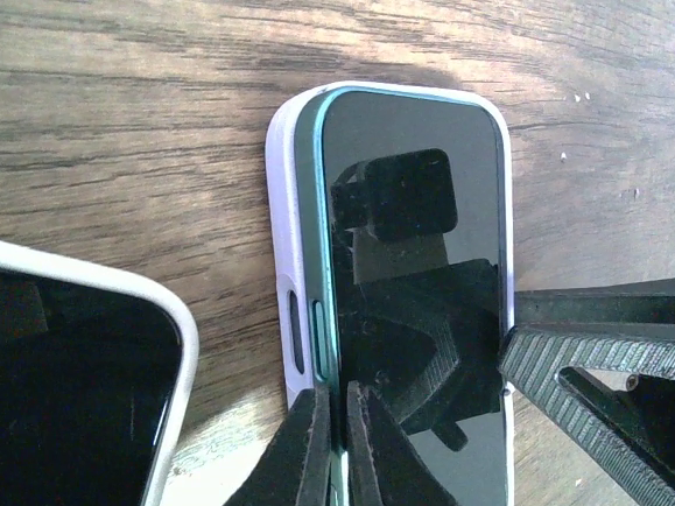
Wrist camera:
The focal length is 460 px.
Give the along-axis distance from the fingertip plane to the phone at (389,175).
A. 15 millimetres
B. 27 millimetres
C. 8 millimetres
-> B
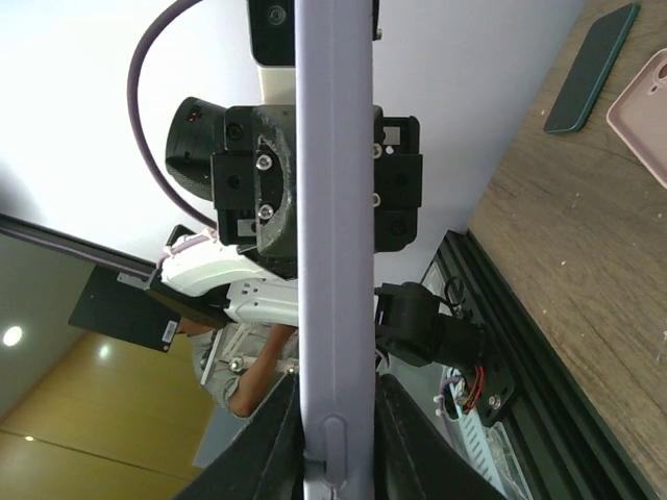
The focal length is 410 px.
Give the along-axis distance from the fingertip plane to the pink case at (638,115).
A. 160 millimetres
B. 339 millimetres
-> B
